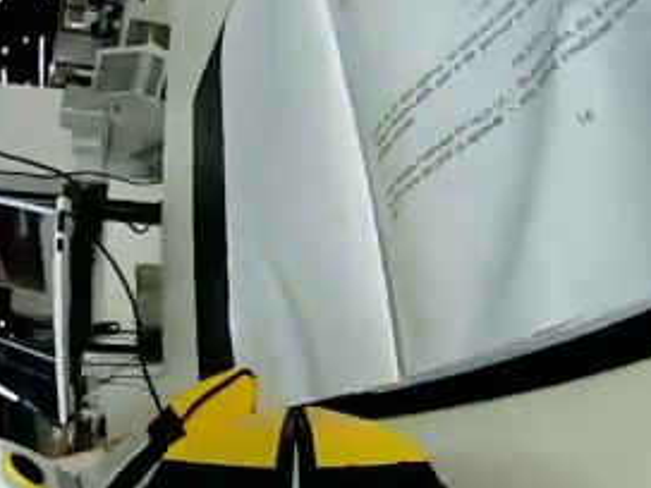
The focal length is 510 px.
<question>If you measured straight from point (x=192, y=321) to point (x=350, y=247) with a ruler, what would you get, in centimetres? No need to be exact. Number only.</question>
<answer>30</answer>
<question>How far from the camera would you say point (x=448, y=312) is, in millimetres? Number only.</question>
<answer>122</answer>
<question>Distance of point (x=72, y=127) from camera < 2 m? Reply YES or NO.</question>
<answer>NO</answer>
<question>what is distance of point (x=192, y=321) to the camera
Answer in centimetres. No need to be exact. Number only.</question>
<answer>43</answer>
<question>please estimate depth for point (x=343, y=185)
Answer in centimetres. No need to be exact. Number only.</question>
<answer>18</answer>
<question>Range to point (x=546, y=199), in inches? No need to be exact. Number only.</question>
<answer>4</answer>
